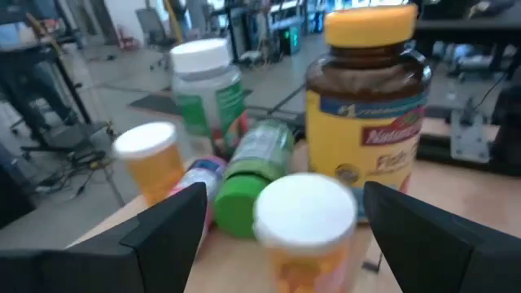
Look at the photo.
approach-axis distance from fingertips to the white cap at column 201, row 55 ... 13.3 cm
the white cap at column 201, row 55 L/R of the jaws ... left
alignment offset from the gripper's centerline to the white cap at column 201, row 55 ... left by 6.1 cm; up by 5.4 cm
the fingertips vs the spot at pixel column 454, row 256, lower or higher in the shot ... higher
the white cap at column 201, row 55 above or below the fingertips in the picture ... above
